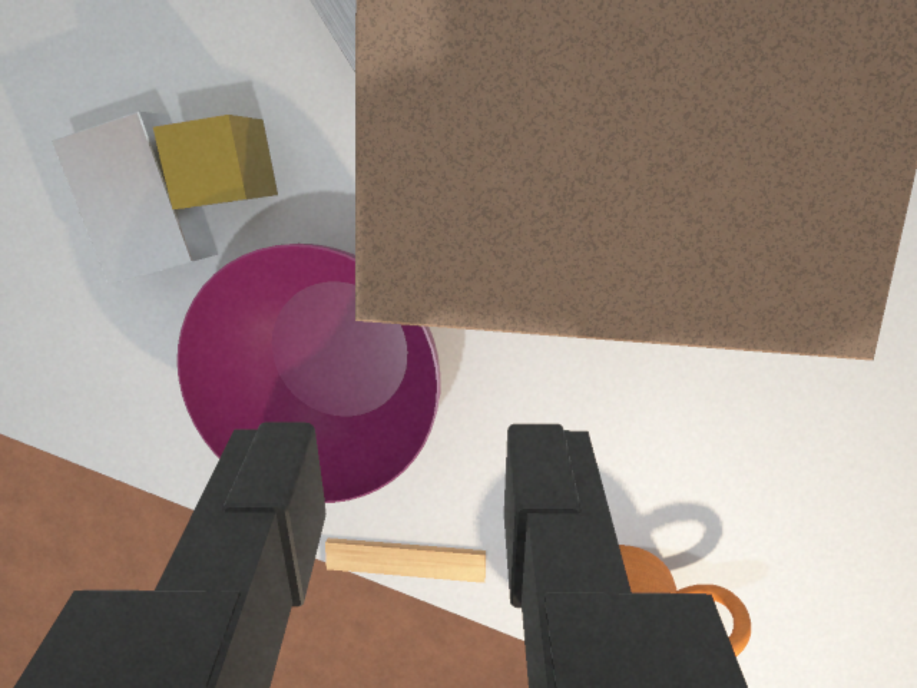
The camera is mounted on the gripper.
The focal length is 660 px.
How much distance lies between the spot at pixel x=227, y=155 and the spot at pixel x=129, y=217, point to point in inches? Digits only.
3.2
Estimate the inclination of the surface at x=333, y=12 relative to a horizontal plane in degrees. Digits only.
0
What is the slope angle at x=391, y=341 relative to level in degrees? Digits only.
0
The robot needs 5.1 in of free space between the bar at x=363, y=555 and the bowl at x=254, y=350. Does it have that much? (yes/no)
No
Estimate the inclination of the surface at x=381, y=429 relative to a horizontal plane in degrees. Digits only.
53
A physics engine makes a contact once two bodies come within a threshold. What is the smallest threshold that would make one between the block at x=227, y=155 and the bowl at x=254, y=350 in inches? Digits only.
1.2
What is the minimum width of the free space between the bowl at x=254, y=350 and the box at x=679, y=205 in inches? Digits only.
1.5
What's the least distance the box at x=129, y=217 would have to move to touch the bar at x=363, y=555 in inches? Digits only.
8.5
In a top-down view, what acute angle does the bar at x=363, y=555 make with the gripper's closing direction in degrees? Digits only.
0
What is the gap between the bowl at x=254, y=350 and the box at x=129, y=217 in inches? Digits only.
1.1
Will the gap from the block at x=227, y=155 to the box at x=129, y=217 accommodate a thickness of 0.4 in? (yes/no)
No
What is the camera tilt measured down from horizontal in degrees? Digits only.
73
